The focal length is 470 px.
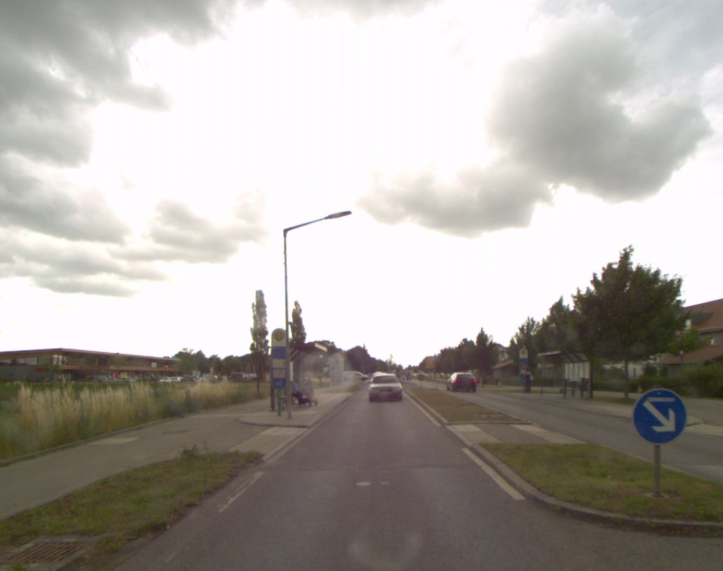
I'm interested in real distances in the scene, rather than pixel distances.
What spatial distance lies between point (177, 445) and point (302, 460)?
12.5 ft

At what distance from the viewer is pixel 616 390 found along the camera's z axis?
117 ft

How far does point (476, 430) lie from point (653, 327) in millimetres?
12169

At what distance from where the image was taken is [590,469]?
714cm

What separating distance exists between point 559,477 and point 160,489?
5.90m

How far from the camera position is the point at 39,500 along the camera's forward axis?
20.3ft

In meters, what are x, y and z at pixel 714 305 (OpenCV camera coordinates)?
(41.29, 2.40, 55.19)

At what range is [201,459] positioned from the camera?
858 centimetres

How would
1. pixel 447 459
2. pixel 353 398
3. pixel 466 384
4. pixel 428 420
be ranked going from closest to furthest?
pixel 447 459 → pixel 428 420 → pixel 353 398 → pixel 466 384

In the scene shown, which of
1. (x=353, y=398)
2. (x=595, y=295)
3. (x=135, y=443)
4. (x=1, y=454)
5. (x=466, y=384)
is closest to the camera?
(x=1, y=454)

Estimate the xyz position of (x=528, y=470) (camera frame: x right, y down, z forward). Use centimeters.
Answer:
(263, 289, 700)

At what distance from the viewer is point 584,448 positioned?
31.8 ft

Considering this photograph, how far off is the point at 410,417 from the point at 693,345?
26.7m

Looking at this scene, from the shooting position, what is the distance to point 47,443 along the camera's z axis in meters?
10.6

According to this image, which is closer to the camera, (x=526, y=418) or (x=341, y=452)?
(x=341, y=452)

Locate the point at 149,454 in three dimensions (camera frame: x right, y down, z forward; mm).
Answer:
(-4472, 3559, 9598)

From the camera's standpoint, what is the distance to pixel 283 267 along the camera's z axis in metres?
15.1

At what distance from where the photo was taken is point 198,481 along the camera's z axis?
6999 mm

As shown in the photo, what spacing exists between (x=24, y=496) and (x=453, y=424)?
10.2 metres

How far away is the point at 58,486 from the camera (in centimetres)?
699

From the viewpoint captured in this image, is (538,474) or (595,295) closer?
(538,474)

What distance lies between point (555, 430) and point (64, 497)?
11.9 metres

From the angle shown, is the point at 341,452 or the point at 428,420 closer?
the point at 341,452
